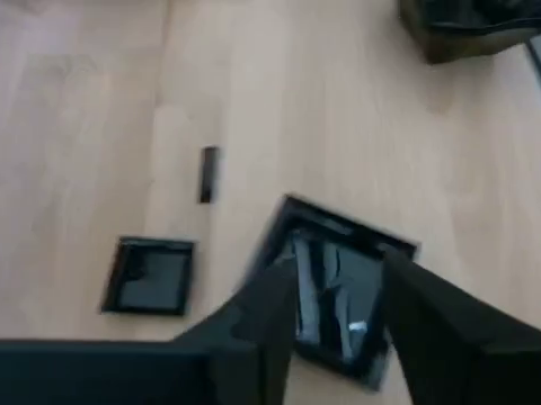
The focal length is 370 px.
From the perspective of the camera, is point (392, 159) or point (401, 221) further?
point (392, 159)

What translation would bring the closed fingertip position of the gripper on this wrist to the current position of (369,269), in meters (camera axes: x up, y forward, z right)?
(-0.030, 0.155, 0.053)

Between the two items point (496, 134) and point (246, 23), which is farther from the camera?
point (246, 23)

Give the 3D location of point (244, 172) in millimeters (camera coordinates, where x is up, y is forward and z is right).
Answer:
(29, 360, -25)

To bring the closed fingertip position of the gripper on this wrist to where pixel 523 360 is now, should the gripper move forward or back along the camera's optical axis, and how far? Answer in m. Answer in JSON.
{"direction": "back", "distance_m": 0.064}

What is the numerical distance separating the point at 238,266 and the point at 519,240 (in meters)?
0.27

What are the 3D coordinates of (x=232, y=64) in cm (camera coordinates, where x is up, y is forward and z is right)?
(16.1, 42.9, -4.3)

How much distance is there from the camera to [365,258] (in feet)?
0.88

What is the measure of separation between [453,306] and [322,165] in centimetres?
30.3

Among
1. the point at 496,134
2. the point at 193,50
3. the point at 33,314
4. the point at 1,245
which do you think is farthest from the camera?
the point at 193,50

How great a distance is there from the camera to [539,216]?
33.8cm

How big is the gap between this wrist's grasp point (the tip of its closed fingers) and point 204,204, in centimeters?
25.0

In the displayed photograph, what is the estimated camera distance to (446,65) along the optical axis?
0.43 metres

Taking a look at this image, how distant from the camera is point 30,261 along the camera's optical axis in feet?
1.05

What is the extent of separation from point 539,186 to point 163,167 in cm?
38.4

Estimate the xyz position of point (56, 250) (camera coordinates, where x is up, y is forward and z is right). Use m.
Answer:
(-0.041, 0.323, -0.181)

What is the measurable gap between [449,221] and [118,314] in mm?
302

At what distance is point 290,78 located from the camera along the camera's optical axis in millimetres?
420

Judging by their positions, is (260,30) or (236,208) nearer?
(236,208)

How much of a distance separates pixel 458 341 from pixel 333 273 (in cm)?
20.5

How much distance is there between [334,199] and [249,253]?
96mm

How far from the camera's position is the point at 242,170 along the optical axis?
1.186ft

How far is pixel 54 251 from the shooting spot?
323mm

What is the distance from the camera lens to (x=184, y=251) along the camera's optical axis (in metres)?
0.31

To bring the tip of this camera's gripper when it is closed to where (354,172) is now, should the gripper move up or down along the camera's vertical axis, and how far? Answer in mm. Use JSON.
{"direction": "up", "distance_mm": 49}

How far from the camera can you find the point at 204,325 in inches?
2.54

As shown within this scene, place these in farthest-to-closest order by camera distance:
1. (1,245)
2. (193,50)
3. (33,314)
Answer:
(193,50), (1,245), (33,314)
